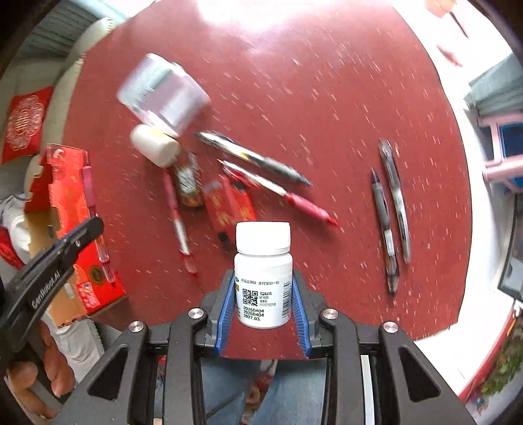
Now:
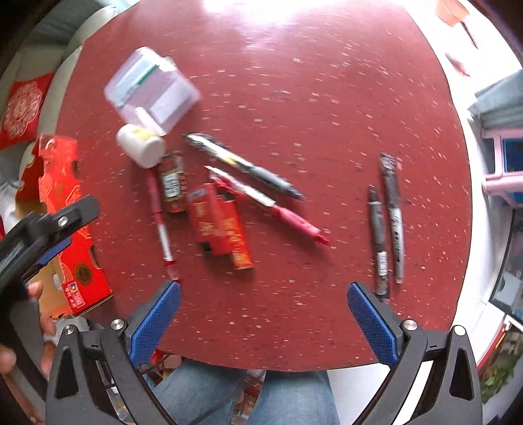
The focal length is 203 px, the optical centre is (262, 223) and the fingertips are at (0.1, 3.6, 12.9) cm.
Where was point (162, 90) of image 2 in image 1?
[174, 93]
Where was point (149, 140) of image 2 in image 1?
[164, 140]
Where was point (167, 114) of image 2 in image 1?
[179, 116]
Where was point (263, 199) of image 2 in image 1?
[276, 188]
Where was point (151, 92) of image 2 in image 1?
[163, 95]
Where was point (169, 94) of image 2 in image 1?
[180, 97]
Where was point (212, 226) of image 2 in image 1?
[229, 217]
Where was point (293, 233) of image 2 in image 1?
[305, 219]
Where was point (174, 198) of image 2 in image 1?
[190, 194]
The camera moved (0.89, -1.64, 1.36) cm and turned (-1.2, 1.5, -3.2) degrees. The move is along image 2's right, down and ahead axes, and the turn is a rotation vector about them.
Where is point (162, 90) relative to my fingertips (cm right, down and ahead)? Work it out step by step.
Same point in image 1: (174, 93)
Lens distortion: too large to triangulate
Depth ≈ 15.1 cm
Right of the camera ≈ -10.0 cm
Down from the camera ≈ -13.2 cm
From the fingertips = (right, down, depth) - fingertips = (-10.0, -13.2, 15.1) - (0.1, 3.6, 12.9) = (-10.1, -16.8, 2.2) cm
If I closed now, would that point be between the fingertips? no
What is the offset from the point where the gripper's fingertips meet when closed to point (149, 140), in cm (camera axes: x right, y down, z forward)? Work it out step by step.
Same point in image 1: (164, 140)
Lens distortion: too large to triangulate
Depth ≈ 17.7 cm
Right of the camera ≈ -12.0 cm
Down from the camera ≈ -8.7 cm
From the fingertips = (right, down, depth) - fingertips = (-12.0, -8.7, 17.7) - (0.1, 3.6, 12.9) = (-12.1, -12.3, 4.8) cm
If I closed now, would that point be between the fingertips? no
